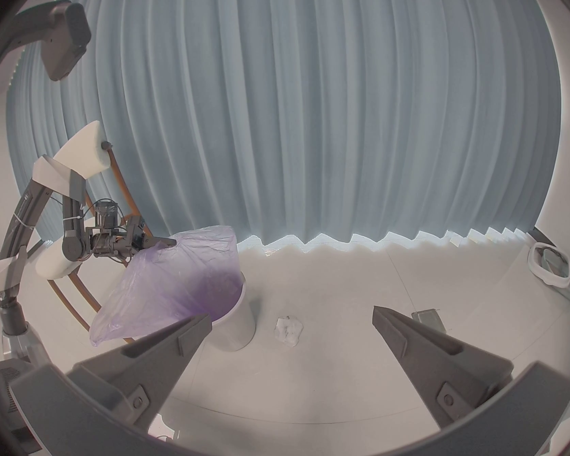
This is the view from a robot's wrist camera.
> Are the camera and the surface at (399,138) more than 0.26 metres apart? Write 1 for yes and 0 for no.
1
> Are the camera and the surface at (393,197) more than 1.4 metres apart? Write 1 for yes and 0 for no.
0
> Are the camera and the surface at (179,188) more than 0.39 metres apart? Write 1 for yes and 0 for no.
1
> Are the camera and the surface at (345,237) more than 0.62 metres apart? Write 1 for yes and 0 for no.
1
